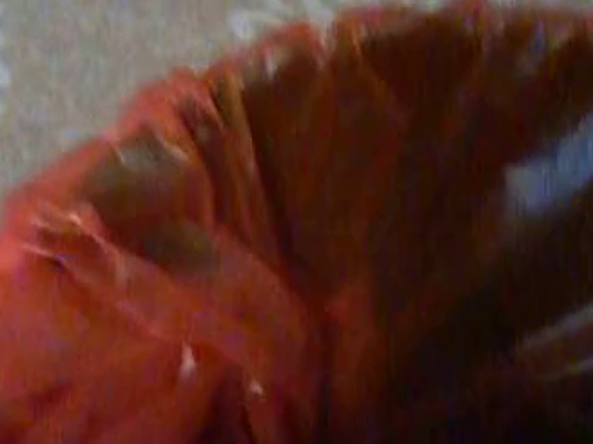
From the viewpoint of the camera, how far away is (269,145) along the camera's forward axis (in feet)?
0.478

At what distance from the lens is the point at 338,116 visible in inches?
5.74

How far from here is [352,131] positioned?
148 millimetres

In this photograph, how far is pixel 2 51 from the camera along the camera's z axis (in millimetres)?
534

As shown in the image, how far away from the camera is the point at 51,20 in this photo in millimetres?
549

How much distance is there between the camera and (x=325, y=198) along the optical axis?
0.512ft

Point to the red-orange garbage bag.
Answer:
(300,303)

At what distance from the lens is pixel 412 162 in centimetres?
15.3
